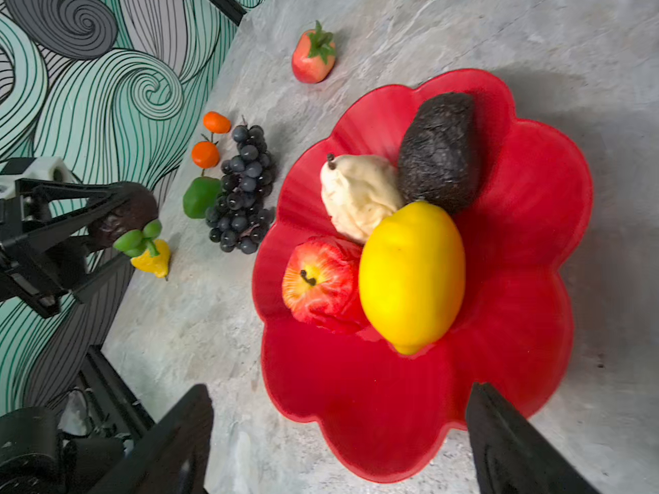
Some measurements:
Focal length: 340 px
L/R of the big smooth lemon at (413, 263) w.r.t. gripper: right
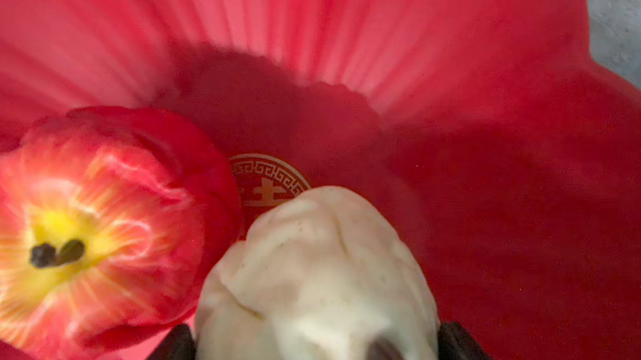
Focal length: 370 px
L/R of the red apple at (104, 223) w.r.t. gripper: left
